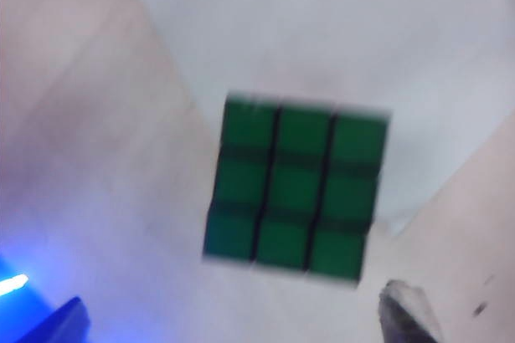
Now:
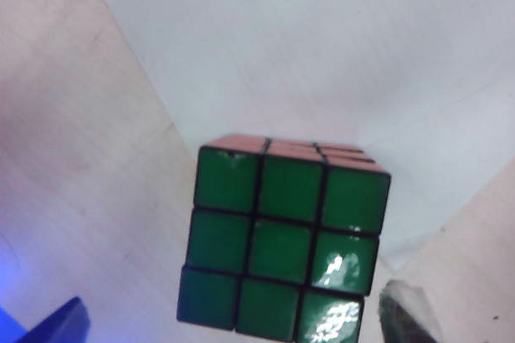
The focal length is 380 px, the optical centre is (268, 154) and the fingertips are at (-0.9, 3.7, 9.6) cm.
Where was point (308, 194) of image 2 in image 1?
[318, 140]
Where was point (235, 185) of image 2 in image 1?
[256, 134]
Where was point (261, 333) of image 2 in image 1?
[278, 261]
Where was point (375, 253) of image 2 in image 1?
[376, 190]
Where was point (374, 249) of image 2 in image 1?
[373, 187]
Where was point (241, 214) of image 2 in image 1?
[260, 159]
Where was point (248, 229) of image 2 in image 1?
[266, 171]
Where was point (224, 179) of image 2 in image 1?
[246, 129]
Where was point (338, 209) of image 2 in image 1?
[343, 152]
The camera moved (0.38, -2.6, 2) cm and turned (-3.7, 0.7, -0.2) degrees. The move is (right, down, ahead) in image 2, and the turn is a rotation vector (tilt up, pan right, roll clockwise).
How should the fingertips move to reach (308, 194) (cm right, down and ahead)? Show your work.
In image 1: (318, 140)
Lens distortion: small
With the camera's turn undone = (318, 140) rotated by (3.7, -0.7, 0.2) degrees = (314, 116)
Parallax in y = 116 − 194 = -78 px
Pixels from centre = 116 − 154 = -38 px
Depth = (focal length × move down − pixels from centre × move ahead) ÷ parallax = (380 × (-2.6) − (-38) × 2) ÷ (-78) = (-988 − (-76)) ÷ (-78) = -912 ÷ (-78) = 11.7 cm
Right of the camera = (x − centre x) × depth ÷ focal length = (308 − 268) × 11.7 ÷ 380 = 1.2 cm
Down from the camera = (y − centre y) × depth ÷ focal length = (194 − 154) × 11.7 ÷ 380 = 1.2 cm
Offset = (right, down, depth) − fingertips = (1.2, 1.2, 11.7) − (-0.9, 3.7, 9.6) = (2.1, -2.5, 2.1) cm
Between the fingers? no
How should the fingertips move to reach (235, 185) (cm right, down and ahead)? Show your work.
In image 1: (256, 134)
Lens distortion: small
With the camera's turn undone = (256, 134) rotated by (3.7, -0.7, 0.2) degrees = (251, 109)
Parallax in y = 109 − 185 = -76 px
Pixels from centre = 109 − 154 = -45 px
Depth = (focal length × move down − pixels from centre × move ahead) ÷ parallax = (380 × (-2.6) − (-45) × 2) ÷ (-76) = (-988 − (-90)) ÷ (-76) = -898 ÷ (-76) = 11.8 cm
Right of the camera = (x − centre x) × depth ÷ focal length = (235 − 268) × 11.8 ÷ 380 = -1.0 cm
Down from the camera = (y − centre y) × depth ÷ focal length = (185 − 154) × 11.8 ÷ 380 = 1.0 cm
Offset = (right, down, depth) − fingertips = (-1.0, 1.0, 11.8) − (-0.9, 3.7, 9.6) = (-0.1, -2.7, 2.2) cm
Between the fingers? no
